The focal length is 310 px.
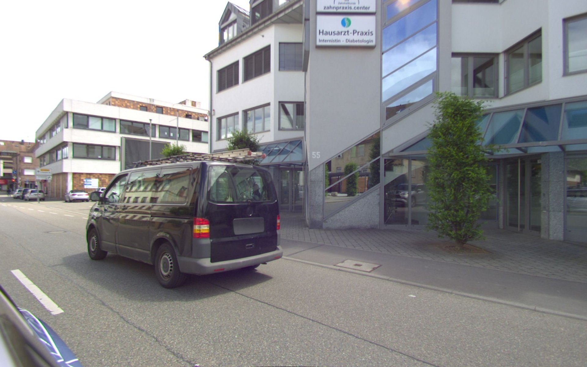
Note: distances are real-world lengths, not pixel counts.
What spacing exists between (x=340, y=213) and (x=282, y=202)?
577cm

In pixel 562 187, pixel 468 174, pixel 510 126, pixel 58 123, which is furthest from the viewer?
pixel 58 123

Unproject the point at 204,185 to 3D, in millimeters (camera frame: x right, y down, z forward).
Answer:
(-1158, 43, 4192)

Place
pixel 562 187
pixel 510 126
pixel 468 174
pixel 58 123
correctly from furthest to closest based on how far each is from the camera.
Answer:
1. pixel 58 123
2. pixel 510 126
3. pixel 562 187
4. pixel 468 174

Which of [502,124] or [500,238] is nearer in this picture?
[500,238]

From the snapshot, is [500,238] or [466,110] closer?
[466,110]

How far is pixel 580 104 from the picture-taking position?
821 centimetres

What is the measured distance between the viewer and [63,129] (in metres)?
39.8

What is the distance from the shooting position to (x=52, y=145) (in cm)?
4322

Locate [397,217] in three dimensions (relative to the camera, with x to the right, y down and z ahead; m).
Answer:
(5.23, 1.62, 14.67)

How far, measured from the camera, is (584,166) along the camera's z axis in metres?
8.10

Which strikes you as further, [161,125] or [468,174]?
[161,125]

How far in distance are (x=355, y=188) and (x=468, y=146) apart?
2610cm

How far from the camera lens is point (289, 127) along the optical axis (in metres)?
17.1

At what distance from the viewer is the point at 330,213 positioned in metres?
10.2

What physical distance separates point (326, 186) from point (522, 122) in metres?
5.98

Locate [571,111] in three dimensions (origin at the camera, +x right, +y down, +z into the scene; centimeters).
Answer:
(753, -183, 812)

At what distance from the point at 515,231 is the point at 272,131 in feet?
38.1

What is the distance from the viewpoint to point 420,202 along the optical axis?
12.0 meters

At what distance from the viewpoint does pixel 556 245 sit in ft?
24.9

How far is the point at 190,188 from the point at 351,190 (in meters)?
28.9

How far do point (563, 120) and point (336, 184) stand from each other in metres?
6.10

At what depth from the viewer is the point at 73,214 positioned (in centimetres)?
1903
